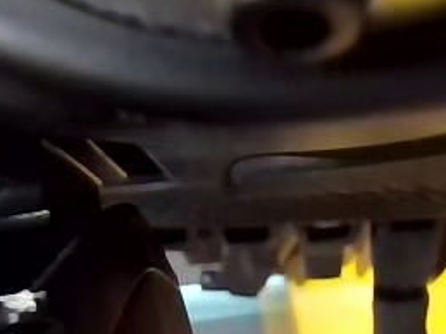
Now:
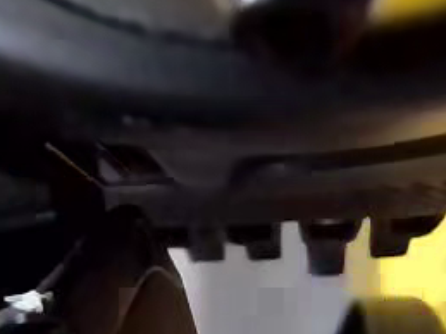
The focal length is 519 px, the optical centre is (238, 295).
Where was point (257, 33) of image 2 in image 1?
on the gripper
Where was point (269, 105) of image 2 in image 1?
on the gripper
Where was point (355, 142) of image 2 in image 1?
on the gripper
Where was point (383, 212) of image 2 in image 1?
on the gripper
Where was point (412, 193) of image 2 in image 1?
on the gripper
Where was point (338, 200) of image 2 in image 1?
on the gripper
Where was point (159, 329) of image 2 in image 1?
on the gripper
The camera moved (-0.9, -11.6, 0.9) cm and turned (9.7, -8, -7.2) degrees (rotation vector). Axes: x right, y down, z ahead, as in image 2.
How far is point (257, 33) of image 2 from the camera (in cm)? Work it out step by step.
In image 1: it moves with the camera, so can't triangulate
Depth: about 5.1 cm
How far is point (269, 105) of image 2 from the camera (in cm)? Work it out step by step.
In image 1: it moves with the camera, so can't triangulate
Depth: about 5.6 cm
